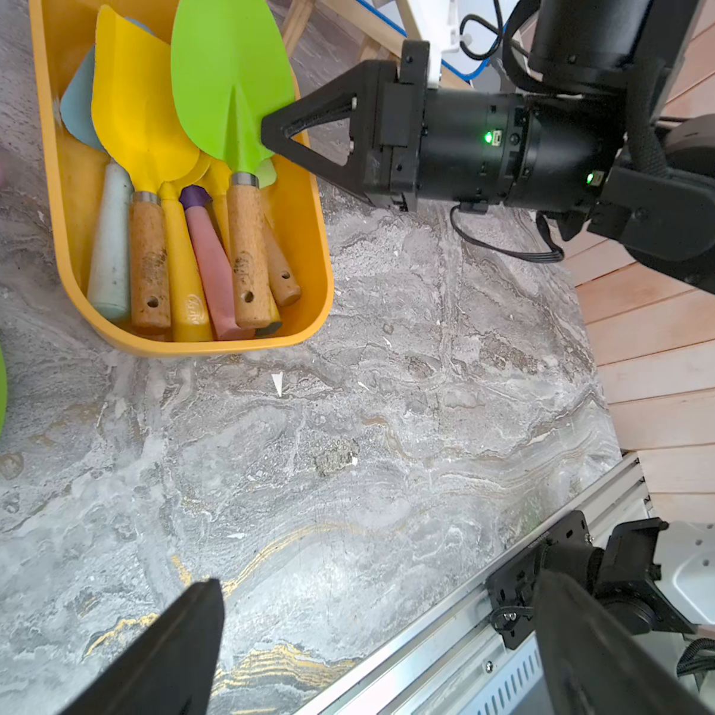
[request] How far ahead of the fingertips is the green shovel at 229,80, measured along the gripper's pointing direction?
[reply] 22.4 cm.
[request] In end-effector terms, how much left/right and up/down until the tool tip points at the green shovel at 229,80?
[reply] Left: 8.9 cm, up: 12.3 cm.
